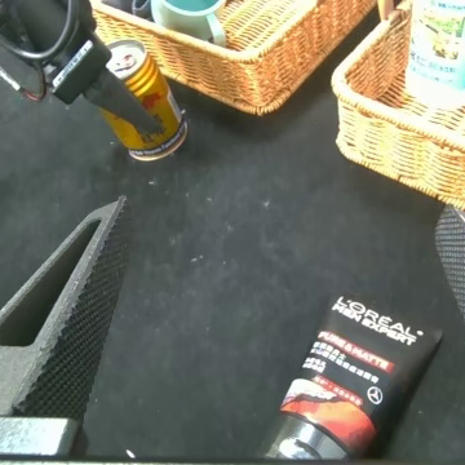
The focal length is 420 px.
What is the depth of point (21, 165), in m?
0.454
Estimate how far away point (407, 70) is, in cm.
35.7
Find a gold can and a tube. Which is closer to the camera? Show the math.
Gold can: pixel (131, 65), depth ≈ 34.6 cm
Tube: pixel (372, 350), depth ≈ 25.7 cm
Depths: 25.7 < 34.6
Answer: tube
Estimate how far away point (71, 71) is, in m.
0.293
